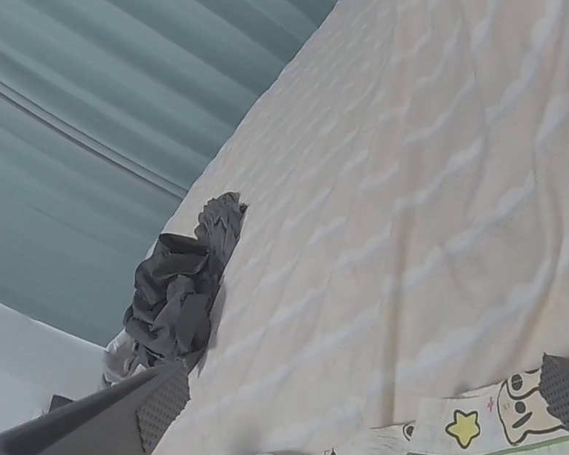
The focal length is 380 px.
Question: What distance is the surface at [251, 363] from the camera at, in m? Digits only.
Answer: 0.507

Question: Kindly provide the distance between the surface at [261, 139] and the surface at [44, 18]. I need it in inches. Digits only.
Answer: 45.6

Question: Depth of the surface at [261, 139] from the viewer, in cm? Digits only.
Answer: 100.5

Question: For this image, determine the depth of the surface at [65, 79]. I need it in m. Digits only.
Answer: 1.481

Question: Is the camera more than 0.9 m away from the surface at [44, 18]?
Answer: yes

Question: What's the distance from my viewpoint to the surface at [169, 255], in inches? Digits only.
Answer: 28.4

